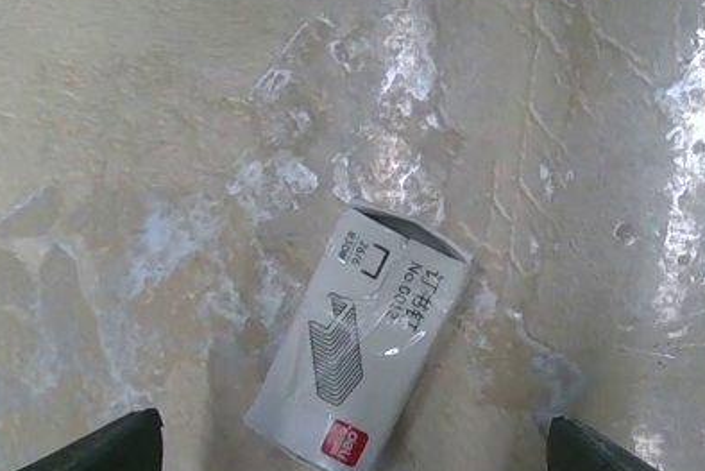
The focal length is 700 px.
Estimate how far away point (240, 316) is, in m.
0.171
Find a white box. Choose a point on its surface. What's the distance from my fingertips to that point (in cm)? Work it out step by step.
Where the fingertips would meet: at (353, 438), depth ≈ 14.8 cm
White box: at (387, 282), depth ≈ 14.7 cm
Forward = object depth - fingertip depth = 14.7 - 14.8 = -0.1 cm
Right of the fingertips ≈ 0.7 cm
Down from the fingertips ≈ -3.3 cm
Straight-line distance = sqrt(forward^2 + right^2 + down^2) = sqrt((-0.1)^2 + 0.7^2 + (-3.3)^2) = 3.4 cm
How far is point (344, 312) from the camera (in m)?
0.149
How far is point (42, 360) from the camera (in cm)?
18.0
